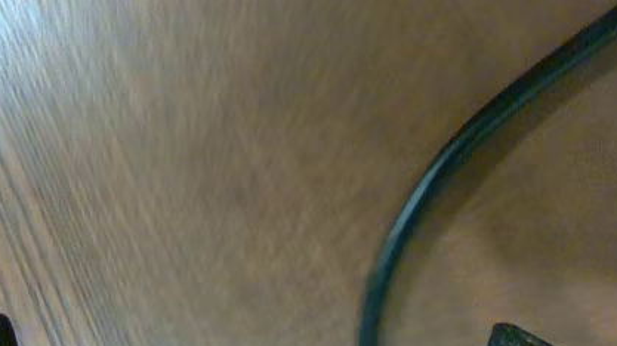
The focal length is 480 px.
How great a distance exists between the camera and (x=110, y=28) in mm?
134

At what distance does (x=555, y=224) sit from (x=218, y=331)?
0.091 meters

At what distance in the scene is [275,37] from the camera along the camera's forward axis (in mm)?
130

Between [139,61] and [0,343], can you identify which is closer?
[0,343]

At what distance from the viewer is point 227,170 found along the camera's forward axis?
13.1 centimetres

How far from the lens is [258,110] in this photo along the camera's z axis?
0.130 m

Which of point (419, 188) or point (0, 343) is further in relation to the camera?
point (419, 188)

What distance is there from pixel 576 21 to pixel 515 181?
41 mm

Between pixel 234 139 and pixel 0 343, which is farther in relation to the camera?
pixel 234 139

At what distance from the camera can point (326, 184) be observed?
5.06 inches

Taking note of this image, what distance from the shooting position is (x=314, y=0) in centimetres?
12.9

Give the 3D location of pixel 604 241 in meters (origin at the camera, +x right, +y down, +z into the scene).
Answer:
(0.070, 0.016, 0.123)

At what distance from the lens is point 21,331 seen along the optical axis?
136 millimetres

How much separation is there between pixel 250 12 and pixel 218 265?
70mm

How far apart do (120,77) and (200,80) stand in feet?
0.080

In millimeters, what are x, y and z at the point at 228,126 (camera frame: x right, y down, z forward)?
(-22, -13, 131)

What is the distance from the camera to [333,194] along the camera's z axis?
0.128m

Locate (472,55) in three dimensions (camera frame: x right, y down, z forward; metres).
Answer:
(0.041, -0.030, 0.125)

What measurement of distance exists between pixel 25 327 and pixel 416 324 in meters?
0.113

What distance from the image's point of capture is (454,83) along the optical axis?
126 millimetres

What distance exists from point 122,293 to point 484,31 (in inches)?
4.74
